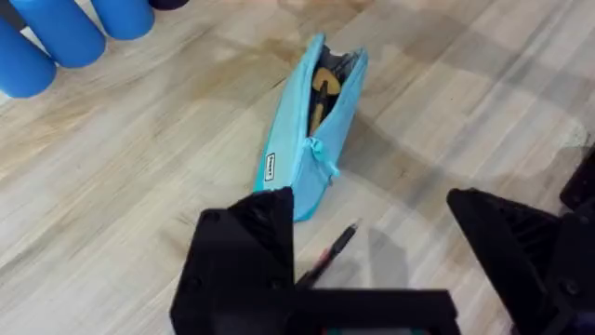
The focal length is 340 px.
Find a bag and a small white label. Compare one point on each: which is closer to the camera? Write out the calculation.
Bag: pixel (302, 149), depth ≈ 34.2 cm
Small white label: pixel (270, 167), depth ≈ 39.0 cm
Comparison: 34.2 < 39.0
Closer: bag
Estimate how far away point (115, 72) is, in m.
0.470
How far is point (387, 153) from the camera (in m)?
0.455
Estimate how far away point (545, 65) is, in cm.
52.0
